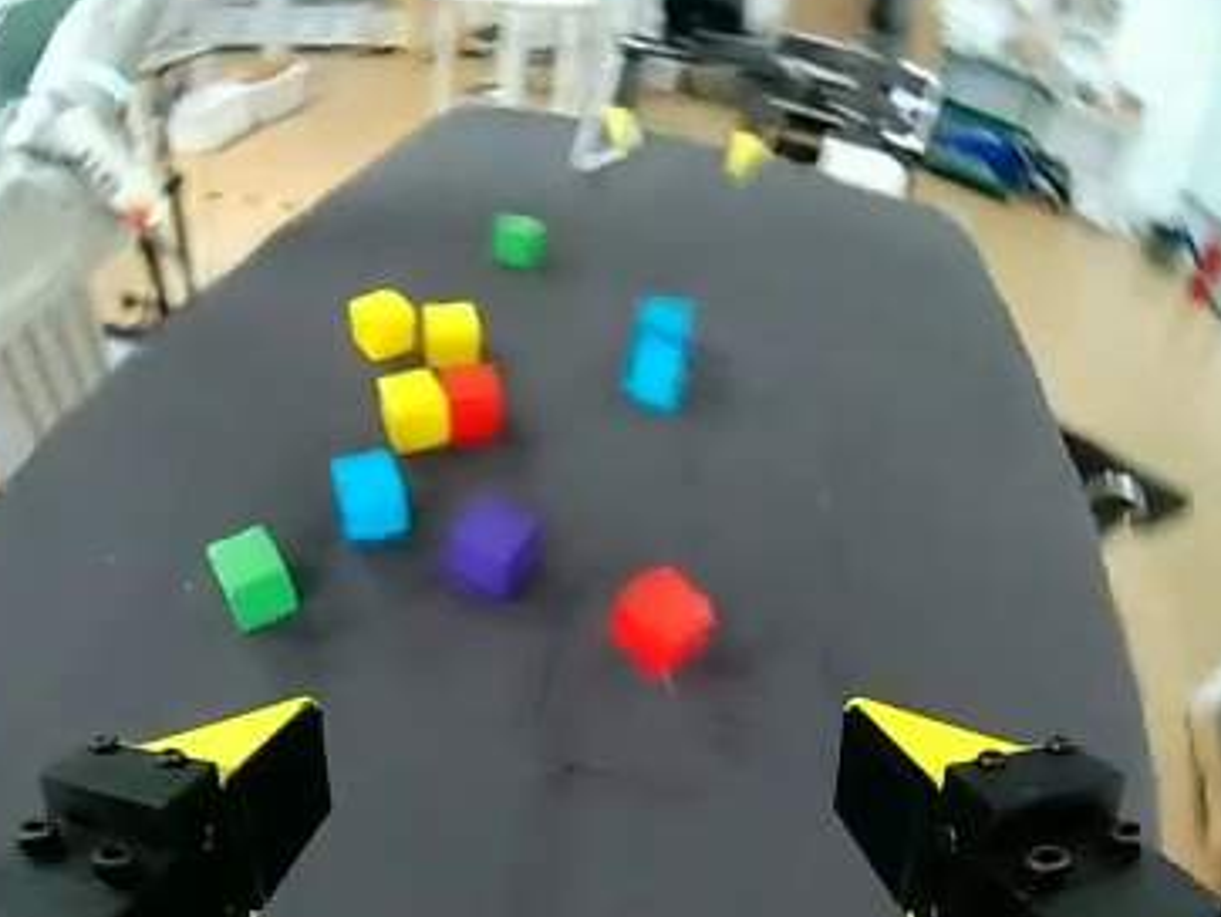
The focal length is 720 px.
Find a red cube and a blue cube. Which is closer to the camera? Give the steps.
Red cube: pixel (666, 618), depth ≈ 29.2 cm
Blue cube: pixel (365, 483), depth ≈ 32.2 cm
Depths: 29.2 < 32.2
Closer to the camera: red cube
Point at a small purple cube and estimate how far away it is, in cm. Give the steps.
Pixel: (494, 554)
Edge pixels: (487, 598), (500, 501)
Size in the image = √((500 - 487)² + (598 - 501)²) = 98 px
Physical size ≈ 4.4 cm
Distance from the camera = focal length · physical size / size in the image = 720 · 4.4 / 98 = 32.3 cm
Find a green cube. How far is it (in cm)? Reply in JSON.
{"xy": [254, 578], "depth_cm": 27.2}
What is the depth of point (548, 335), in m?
0.478
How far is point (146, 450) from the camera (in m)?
0.354
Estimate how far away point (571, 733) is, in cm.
27.5
